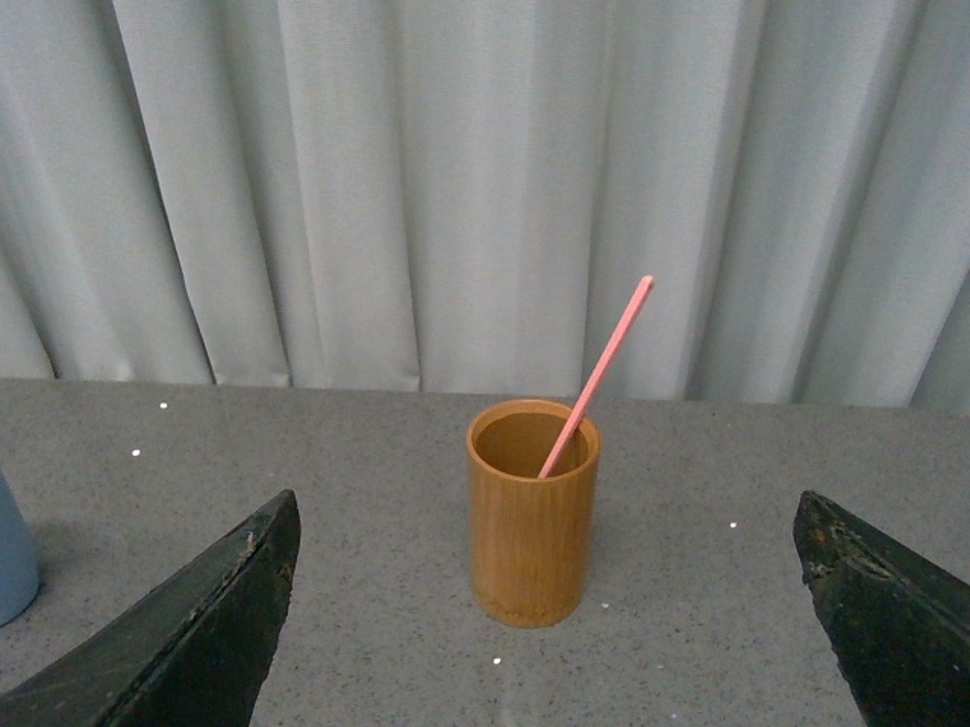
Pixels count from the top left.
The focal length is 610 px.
range to the blue cup from gripper tips = 446mm.
